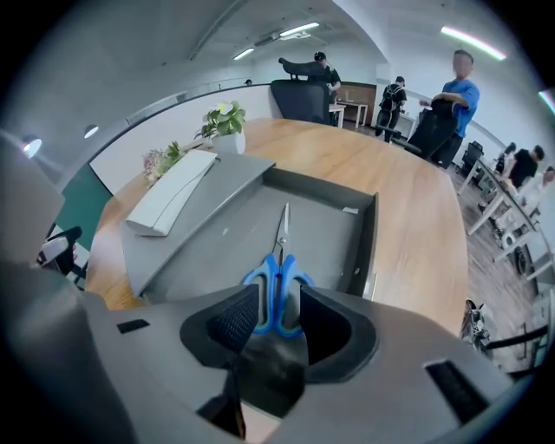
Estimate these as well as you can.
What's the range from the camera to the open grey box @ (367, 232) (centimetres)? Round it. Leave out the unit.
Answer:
12
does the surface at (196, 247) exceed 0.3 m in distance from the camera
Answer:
nope
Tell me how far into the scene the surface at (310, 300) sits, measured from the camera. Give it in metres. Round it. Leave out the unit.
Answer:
0.09
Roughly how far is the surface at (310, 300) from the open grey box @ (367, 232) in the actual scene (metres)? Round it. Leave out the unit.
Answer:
0.09
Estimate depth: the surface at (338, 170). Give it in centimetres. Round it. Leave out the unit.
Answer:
24
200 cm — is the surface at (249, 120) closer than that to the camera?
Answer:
yep
